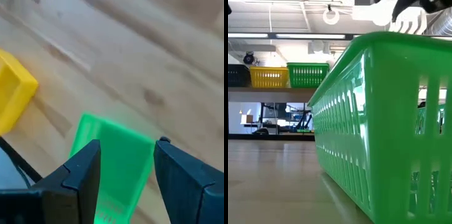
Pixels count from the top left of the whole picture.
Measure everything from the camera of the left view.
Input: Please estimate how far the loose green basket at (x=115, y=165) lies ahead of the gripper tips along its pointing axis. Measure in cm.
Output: 17.5
